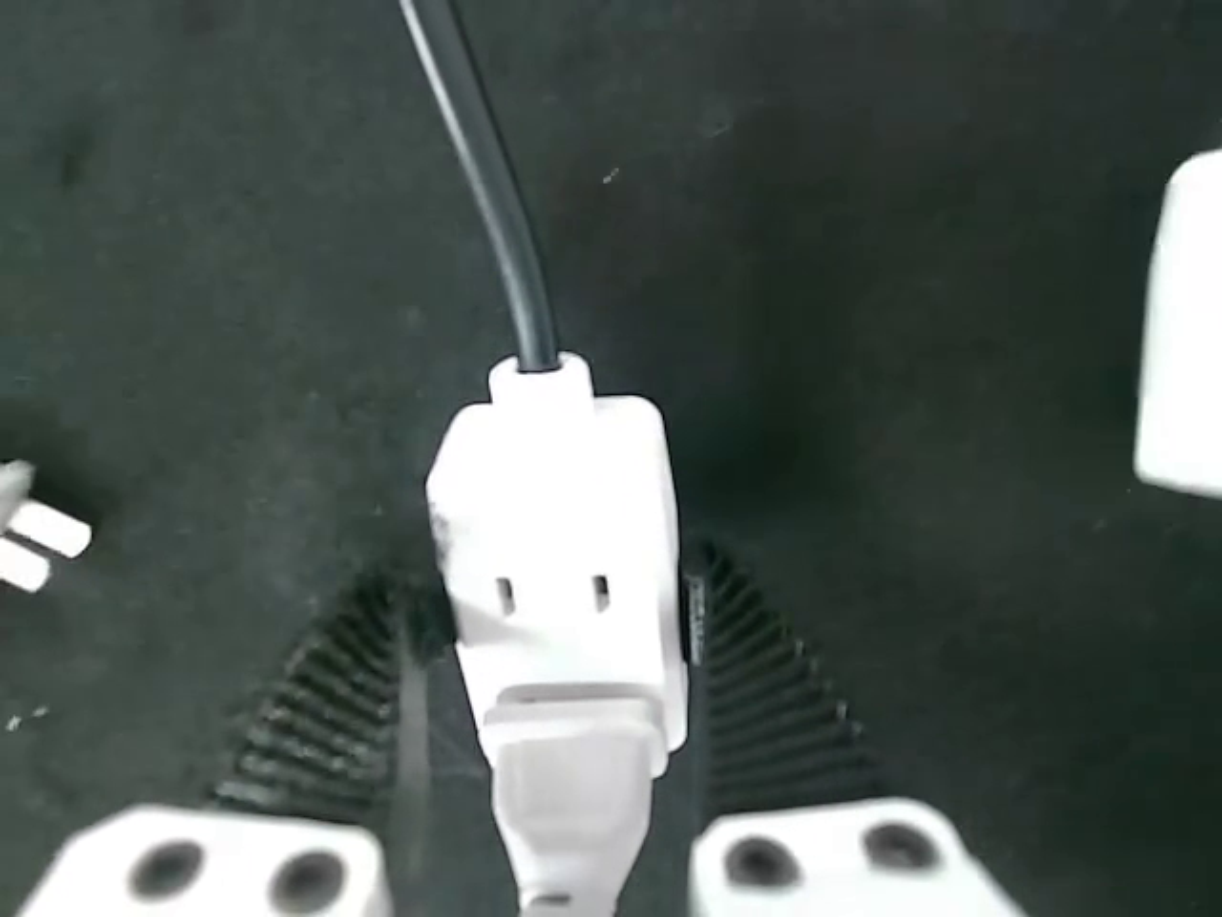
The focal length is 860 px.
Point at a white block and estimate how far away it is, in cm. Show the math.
Location: (1184, 325)
Edge pixels: (1178, 170), (1178, 490)
Size in pixels = 490 - 170 = 320 px
True size ≈ 5.2 cm
Depth = focal length × true size / size in pixels = 860 × 5.2 / 320 = 14.0 cm
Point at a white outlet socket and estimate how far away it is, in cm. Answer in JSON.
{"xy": [556, 545], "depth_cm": 11.5}
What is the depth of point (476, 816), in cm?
18.1
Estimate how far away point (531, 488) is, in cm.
11.2
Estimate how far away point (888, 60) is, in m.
0.138
